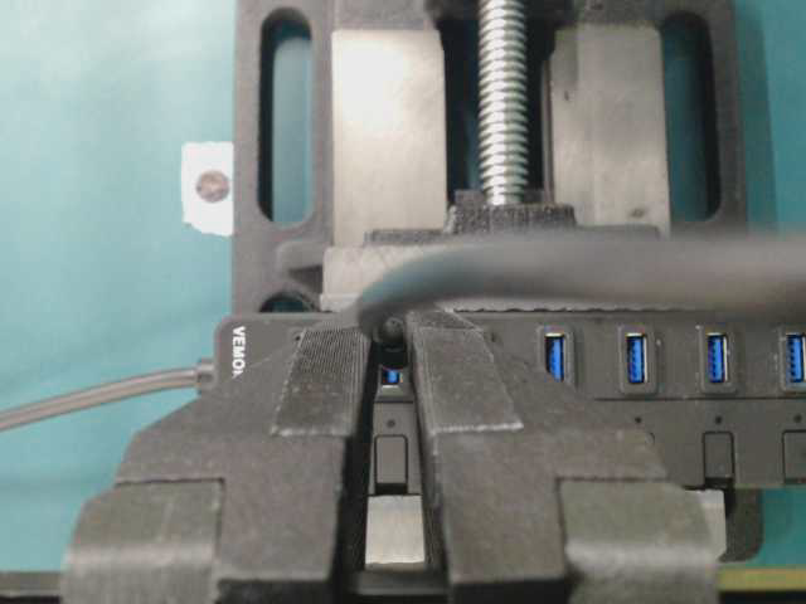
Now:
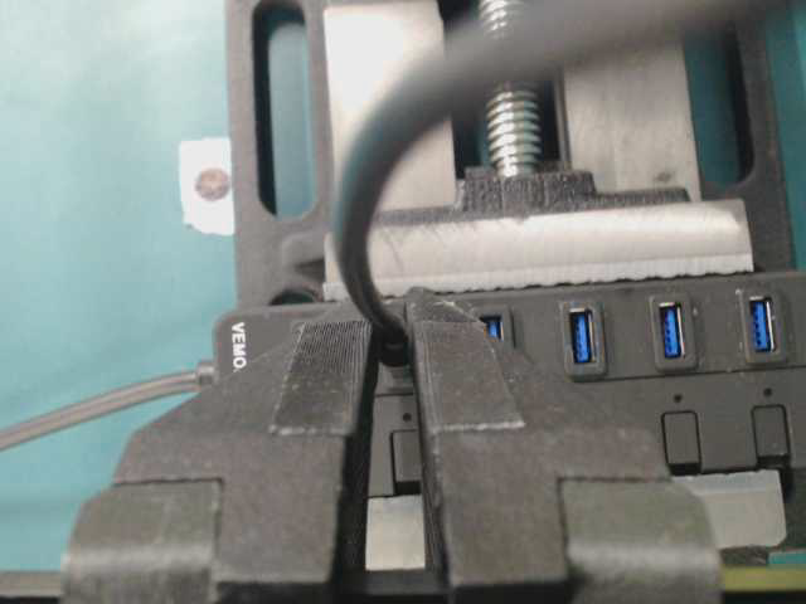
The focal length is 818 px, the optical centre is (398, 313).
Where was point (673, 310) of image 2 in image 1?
[639, 340]
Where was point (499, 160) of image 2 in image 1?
[489, 188]
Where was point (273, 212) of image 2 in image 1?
[271, 217]
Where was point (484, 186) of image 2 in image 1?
[474, 213]
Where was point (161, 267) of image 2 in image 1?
[159, 262]
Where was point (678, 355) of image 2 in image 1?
[641, 381]
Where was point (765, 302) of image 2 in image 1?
[722, 338]
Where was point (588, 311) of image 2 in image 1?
[563, 336]
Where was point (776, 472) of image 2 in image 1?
[721, 492]
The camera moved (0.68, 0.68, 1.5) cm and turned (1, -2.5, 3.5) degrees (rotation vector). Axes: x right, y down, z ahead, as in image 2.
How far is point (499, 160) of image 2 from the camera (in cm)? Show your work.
Same point in image 1: (489, 188)
Lens distortion: small
Without the rotation = (489, 188) rotated by (-1, 2.5, -3.5) degrees = (518, 195)
Shift in y = 195 − 160 = 35 px
Pixels from centre = 195 − 313 = -118 px
Depth = (focal length × move down − pixels from centre × move ahead) ÷ shift = (818 × 0.68 − (-118) × 1.5) ÷ 35 = (556.24 − (-177)) ÷ 35 = 733.24 ÷ 35 = 20.9 cm
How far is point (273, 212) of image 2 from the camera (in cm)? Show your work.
Same point in image 1: (271, 217)
Lens distortion: small
Without the rotation = (271, 217) rotated by (-1, 2.5, -3.5) degrees = (302, 239)
Shift in x = 302 − 273 = 29 px
Pixels from centre = 302 − 398 = -96 px
Depth = (focal length × move right − pixels from centre × move ahead) ÷ shift = (818 × 0.68 − (-96) × 1.5) ÷ 29 = (556.24 − (-144)) ÷ 29 = 700.24 ÷ 29 = 24.1 cm
